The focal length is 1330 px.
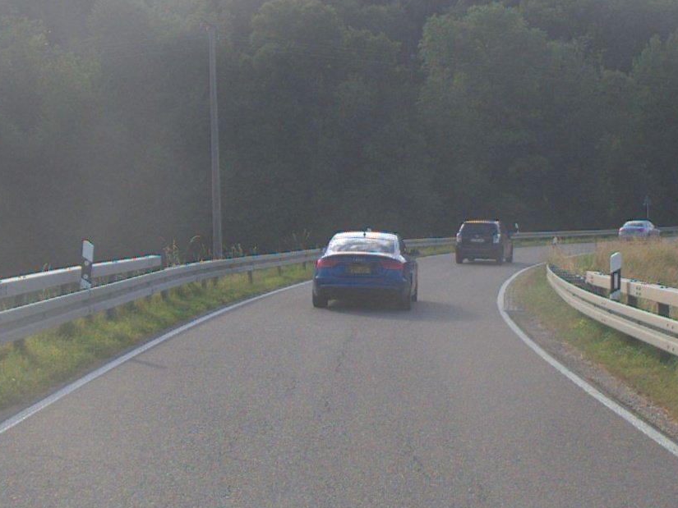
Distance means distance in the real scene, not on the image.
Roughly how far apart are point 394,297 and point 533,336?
3461 millimetres

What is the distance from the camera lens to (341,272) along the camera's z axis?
22990 millimetres

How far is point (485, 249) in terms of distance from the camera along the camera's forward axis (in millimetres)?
49151

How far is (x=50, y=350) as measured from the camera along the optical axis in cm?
1465

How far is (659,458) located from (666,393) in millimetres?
3319

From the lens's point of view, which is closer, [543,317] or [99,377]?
[99,377]

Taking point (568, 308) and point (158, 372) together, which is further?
point (568, 308)

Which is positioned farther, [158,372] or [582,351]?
[582,351]

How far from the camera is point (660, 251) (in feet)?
200

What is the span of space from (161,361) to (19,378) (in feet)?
8.43

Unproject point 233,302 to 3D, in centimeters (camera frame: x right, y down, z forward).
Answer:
(-201, 89, 2553)

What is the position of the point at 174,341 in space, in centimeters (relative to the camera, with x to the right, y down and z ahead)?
(-221, 113, 1796)

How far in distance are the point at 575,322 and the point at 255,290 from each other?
360 inches

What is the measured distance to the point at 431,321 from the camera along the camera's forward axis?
22393mm

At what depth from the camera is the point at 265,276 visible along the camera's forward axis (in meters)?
33.9

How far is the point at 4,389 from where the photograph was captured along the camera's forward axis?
12261 mm

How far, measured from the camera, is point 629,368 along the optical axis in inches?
590

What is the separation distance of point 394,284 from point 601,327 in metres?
5.70

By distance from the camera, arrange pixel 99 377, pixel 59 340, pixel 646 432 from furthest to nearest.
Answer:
1. pixel 59 340
2. pixel 99 377
3. pixel 646 432

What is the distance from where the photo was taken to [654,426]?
11.2 m

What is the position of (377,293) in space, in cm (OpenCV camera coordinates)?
(67, 65, 2307)

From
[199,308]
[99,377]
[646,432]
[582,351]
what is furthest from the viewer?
[199,308]

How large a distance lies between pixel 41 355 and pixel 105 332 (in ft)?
9.06
